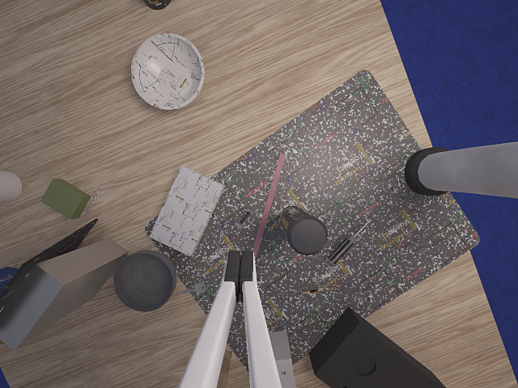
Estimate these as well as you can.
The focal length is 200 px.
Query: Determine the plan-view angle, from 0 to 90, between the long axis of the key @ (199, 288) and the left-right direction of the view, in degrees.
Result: ~15°
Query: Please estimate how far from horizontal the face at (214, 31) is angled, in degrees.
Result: ~0°
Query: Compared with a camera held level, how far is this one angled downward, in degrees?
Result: ~87°
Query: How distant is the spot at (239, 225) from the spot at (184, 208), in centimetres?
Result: ~10.8 centimeters
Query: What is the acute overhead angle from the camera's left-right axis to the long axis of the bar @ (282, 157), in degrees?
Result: ~74°
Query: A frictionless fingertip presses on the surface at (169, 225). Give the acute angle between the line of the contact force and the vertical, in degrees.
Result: ~0°
